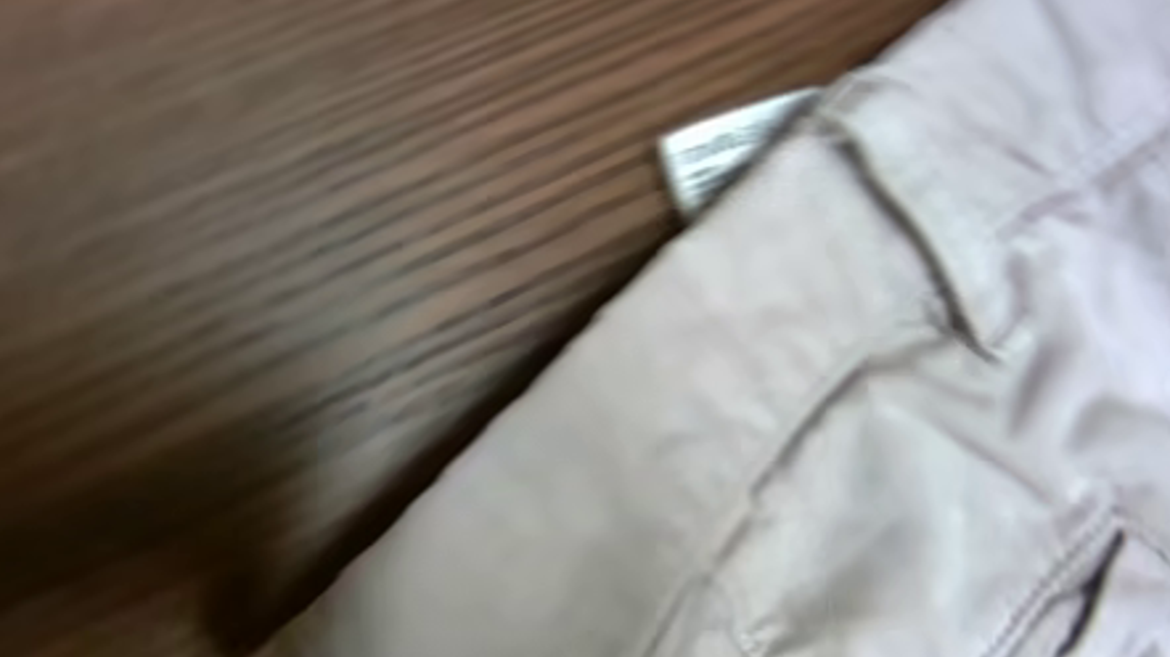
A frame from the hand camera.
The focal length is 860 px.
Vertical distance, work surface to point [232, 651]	0.000 metres
